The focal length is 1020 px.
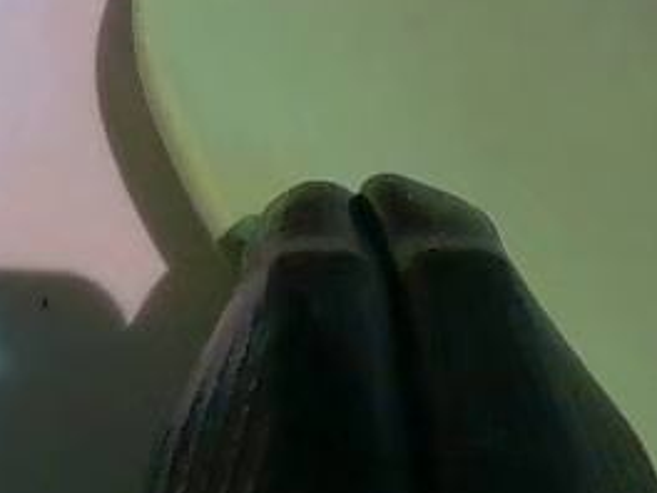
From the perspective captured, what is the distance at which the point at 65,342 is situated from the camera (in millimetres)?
119

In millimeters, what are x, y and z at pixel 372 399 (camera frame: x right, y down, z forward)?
(3, 10, 66)

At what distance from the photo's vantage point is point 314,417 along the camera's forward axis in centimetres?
6.5

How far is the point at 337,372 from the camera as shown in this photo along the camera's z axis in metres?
0.067

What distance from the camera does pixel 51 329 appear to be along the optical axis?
0.390 ft

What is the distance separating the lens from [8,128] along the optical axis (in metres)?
0.134

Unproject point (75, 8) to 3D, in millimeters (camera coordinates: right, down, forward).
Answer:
(-40, -37, 154)

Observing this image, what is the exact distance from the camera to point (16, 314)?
0.119m

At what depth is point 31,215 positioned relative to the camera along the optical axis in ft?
0.417

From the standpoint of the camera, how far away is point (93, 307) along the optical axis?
0.122 meters

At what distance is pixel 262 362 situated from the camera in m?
0.068

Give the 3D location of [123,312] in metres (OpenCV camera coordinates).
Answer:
(-0.025, 0.008, 0.123)

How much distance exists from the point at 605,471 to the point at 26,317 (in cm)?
7.6
